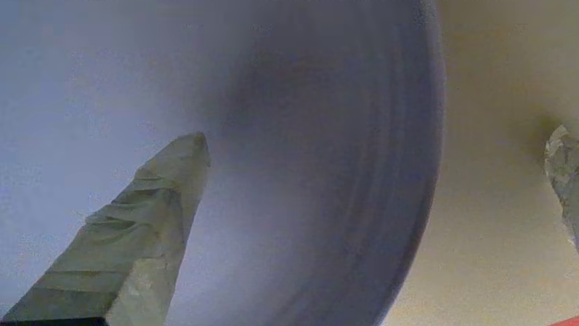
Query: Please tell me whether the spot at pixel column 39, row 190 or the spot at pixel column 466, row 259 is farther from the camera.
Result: the spot at pixel column 39, row 190
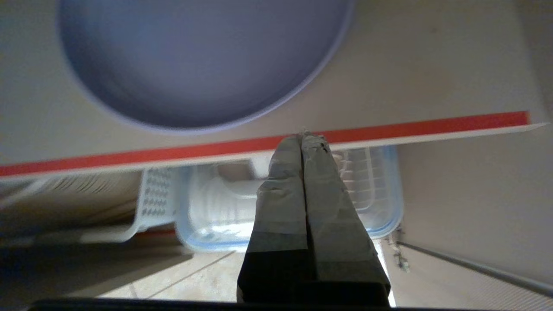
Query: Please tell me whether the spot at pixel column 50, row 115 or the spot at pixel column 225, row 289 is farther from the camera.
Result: the spot at pixel column 225, row 289
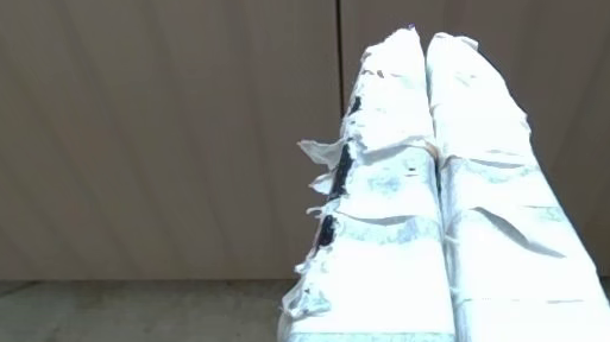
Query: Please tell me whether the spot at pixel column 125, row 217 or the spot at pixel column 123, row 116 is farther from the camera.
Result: the spot at pixel column 125, row 217
